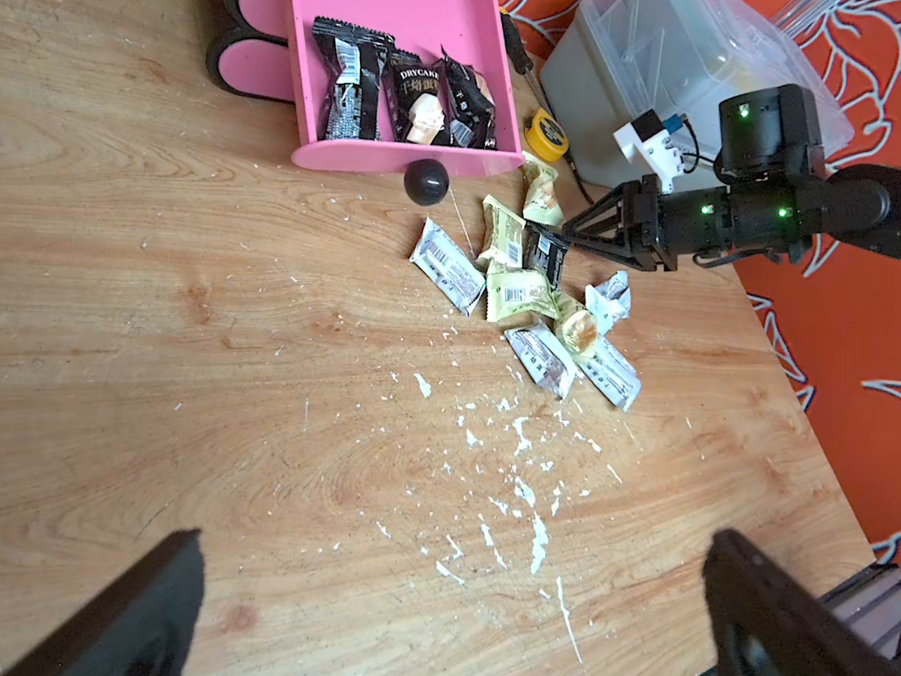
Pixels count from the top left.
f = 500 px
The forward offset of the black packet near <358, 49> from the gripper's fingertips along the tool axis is 284 mm.
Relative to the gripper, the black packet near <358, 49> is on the left.
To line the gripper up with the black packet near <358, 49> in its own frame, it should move 58 mm to the left and 59 mm up.
